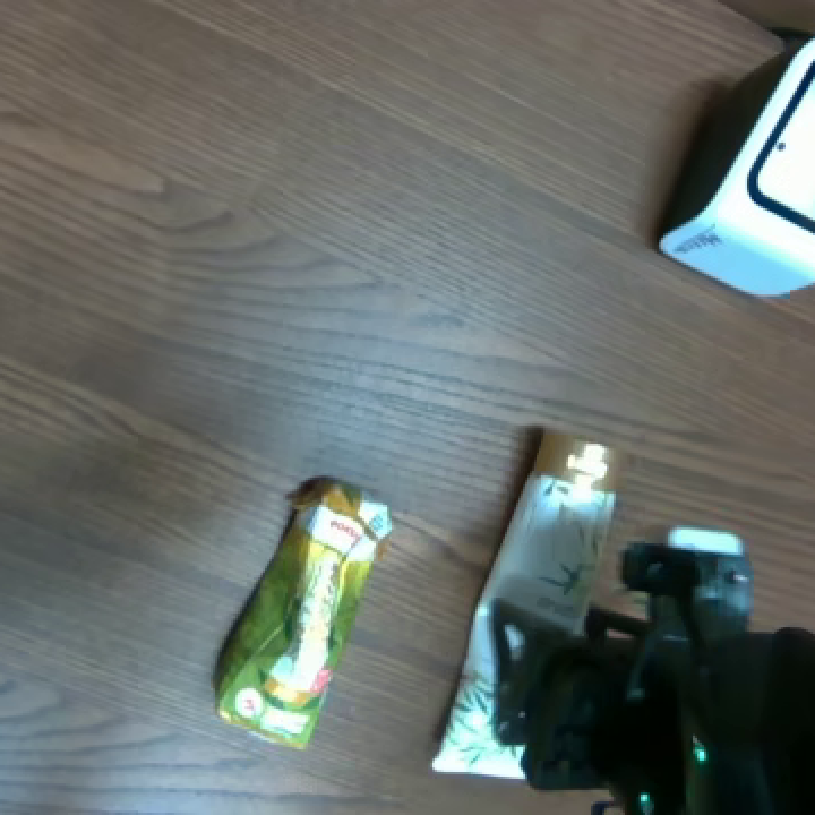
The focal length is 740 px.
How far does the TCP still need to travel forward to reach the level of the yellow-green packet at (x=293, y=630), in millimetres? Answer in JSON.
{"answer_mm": 219}
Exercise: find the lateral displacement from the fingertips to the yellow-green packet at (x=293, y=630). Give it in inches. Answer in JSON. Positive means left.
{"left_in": 1.4}
